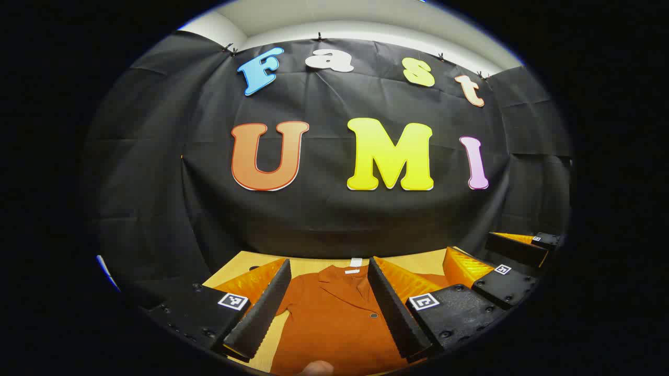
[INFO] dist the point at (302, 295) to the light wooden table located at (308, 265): 18.4cm
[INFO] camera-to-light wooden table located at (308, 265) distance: 57.8cm
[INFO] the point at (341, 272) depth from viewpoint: 52.3cm
